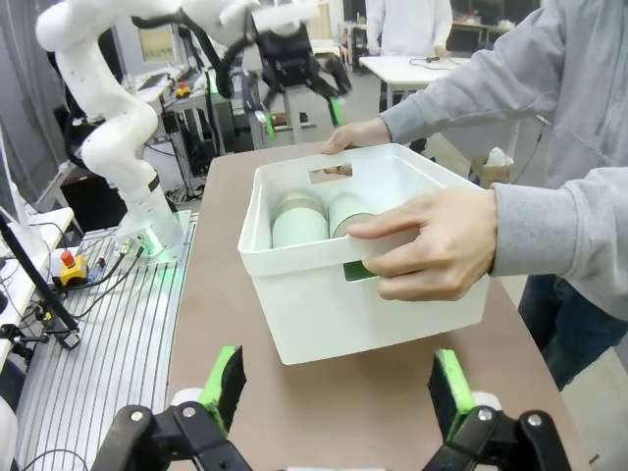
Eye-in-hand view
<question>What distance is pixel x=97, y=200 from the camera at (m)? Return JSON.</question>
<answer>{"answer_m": 2.140}</answer>
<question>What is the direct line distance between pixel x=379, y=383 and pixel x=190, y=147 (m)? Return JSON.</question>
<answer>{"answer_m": 2.448}</answer>
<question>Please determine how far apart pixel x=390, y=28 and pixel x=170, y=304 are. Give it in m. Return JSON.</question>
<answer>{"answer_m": 2.189}</answer>
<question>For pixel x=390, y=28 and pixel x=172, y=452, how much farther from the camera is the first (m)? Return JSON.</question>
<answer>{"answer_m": 1.916}</answer>
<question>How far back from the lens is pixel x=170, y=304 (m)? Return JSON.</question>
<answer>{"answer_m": 0.812}</answer>
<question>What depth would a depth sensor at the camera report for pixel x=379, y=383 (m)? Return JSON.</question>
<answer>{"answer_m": 0.482}</answer>
